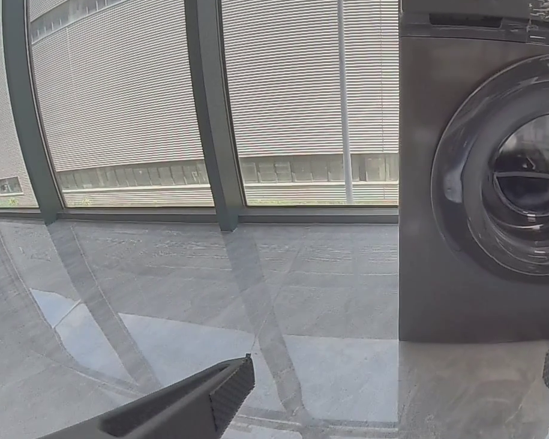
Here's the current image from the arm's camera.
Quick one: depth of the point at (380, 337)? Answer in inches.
30 in
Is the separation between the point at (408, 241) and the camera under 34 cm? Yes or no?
No
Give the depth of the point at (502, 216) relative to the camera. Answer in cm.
50 cm
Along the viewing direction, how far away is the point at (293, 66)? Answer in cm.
123 cm
